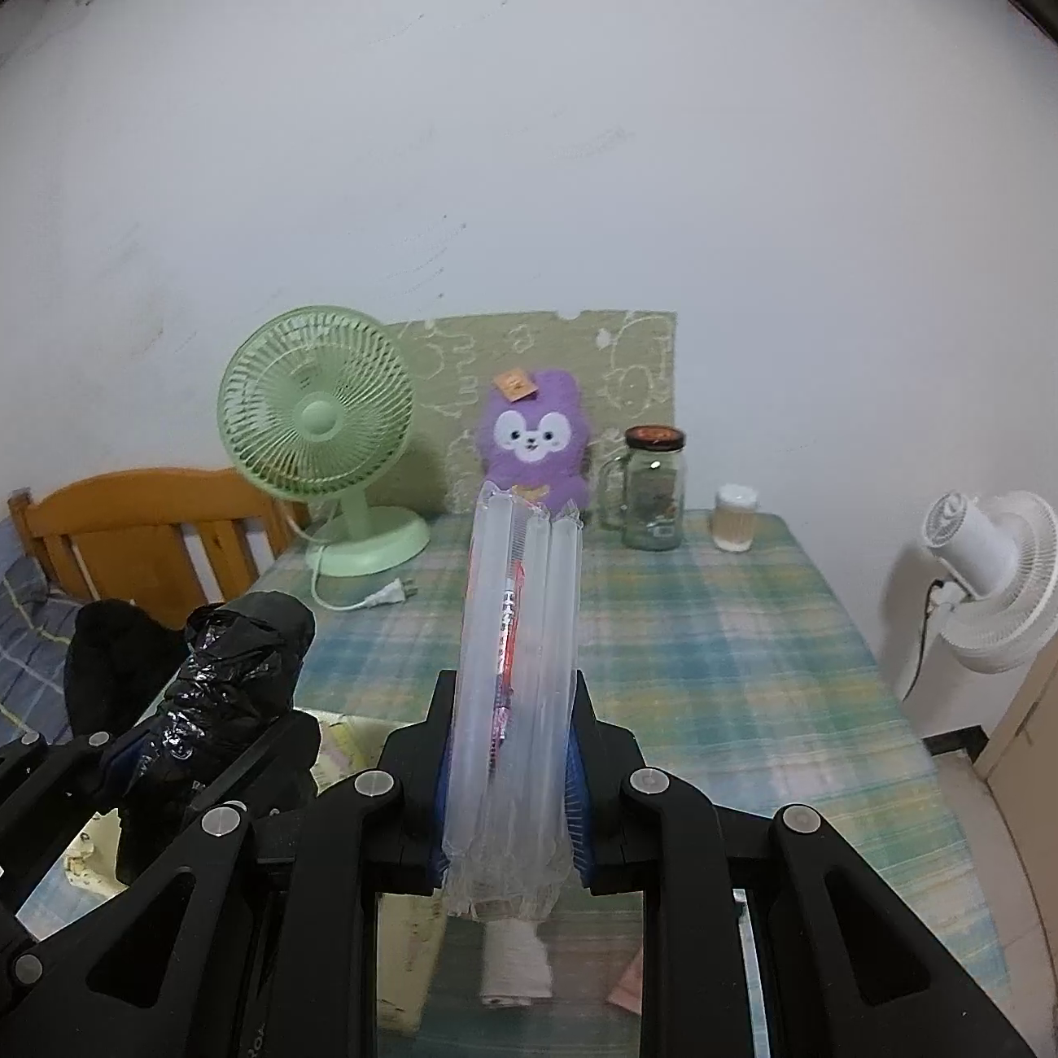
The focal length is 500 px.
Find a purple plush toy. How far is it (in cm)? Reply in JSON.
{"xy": [532, 442], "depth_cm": 58.4}
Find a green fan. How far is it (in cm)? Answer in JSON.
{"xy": [315, 395], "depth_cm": 45.3}
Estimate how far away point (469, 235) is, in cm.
53.7
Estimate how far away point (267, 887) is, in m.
0.062
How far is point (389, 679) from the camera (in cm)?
43.1
